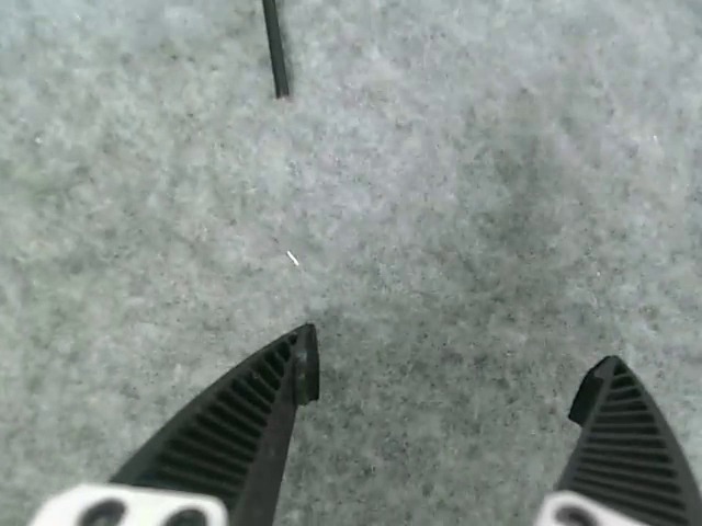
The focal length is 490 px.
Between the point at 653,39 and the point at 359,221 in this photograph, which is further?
the point at 653,39

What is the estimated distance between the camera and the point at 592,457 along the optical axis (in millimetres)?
87

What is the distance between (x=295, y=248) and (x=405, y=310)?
0.04m

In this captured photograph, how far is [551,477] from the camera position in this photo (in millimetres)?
148

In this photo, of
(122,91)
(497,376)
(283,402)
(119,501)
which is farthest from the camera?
(497,376)

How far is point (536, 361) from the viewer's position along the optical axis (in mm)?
148

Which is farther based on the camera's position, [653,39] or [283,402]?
[653,39]

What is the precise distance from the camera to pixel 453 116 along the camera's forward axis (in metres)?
0.14

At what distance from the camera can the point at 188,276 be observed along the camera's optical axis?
12.7 centimetres

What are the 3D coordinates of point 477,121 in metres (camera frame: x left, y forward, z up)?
(-0.034, 0.146, 0.042)

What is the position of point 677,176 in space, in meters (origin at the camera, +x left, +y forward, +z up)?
(-0.103, 0.161, 0.028)

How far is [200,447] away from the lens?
0.279 ft

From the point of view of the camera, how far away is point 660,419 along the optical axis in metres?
0.10

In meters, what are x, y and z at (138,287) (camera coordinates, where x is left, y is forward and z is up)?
(0.056, 0.124, -0.006)

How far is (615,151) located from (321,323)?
0.350 feet

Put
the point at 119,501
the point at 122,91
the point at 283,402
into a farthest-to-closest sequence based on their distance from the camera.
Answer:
the point at 122,91
the point at 283,402
the point at 119,501

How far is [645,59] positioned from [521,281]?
0.277ft

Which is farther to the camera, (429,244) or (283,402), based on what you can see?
(429,244)

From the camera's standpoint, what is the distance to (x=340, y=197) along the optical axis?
5.37 inches

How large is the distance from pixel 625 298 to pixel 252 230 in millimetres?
116

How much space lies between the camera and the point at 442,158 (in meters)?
0.14

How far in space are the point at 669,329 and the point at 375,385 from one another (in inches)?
3.87

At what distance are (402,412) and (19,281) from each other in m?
0.10
